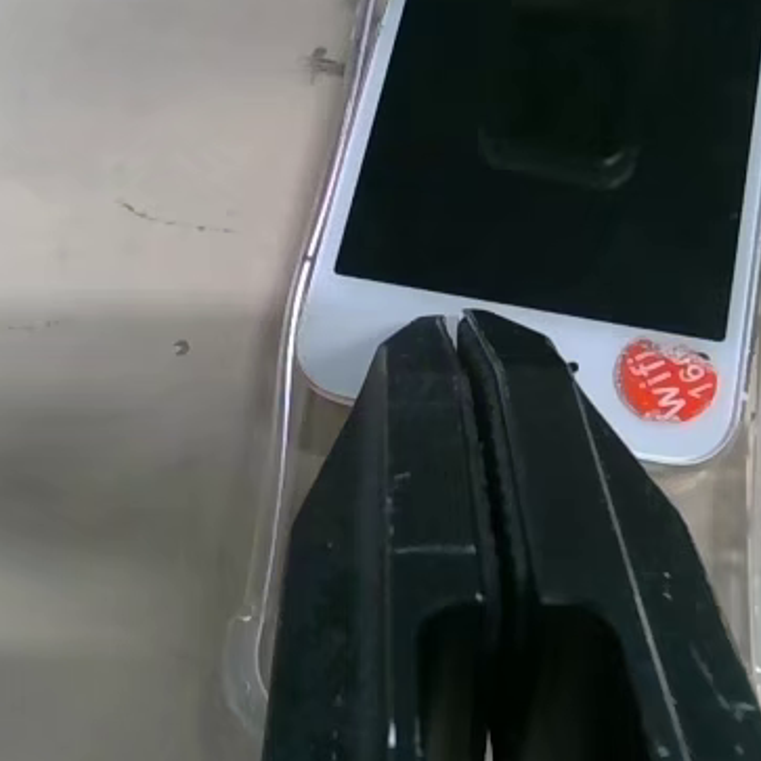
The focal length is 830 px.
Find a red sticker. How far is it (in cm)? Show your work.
Position in the image: (667, 378)
Edge pixels: (616, 372), (713, 397)
Size in pixels = sqrt((713 - 616)^2 + (397 - 372)^2) = 100 px
Real size: about 1.2 cm
Distance = focal length * real size / size in pixels = 830 * 1.2 / 100 = 10.0 cm
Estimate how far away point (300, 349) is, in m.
0.110
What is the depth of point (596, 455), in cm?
6.9
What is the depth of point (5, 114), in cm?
14.2
